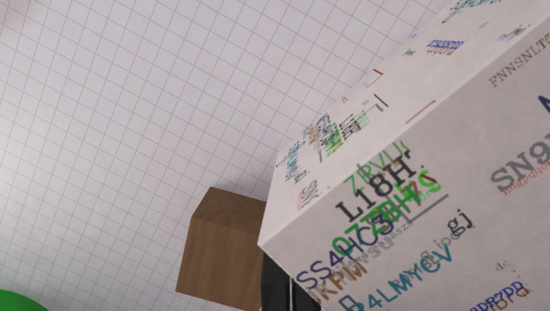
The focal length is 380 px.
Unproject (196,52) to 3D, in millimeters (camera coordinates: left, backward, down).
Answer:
(35, -168, -46)

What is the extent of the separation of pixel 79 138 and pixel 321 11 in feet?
0.43

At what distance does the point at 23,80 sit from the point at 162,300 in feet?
0.44

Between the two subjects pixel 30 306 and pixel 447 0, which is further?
pixel 30 306

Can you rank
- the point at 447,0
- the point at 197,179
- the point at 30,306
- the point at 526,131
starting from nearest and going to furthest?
the point at 526,131
the point at 447,0
the point at 197,179
the point at 30,306

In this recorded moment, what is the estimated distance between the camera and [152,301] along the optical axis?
21.3cm

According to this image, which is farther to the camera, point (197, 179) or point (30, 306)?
point (30, 306)

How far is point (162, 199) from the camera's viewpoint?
0.632 feet

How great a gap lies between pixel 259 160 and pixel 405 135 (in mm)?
101

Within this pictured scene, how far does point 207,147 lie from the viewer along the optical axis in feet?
0.60

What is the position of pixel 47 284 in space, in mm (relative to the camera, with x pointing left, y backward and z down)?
(130, -215, 73)

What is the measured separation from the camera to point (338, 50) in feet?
0.54

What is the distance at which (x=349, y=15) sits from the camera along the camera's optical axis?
6.26 inches

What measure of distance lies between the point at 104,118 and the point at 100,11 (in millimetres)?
49

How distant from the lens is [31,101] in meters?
0.18

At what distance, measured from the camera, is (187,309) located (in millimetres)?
213

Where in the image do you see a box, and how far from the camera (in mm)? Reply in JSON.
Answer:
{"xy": [428, 173], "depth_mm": 91}

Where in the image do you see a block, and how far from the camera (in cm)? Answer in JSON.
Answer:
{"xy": [224, 251], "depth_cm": 16.1}

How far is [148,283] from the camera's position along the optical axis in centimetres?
20.9
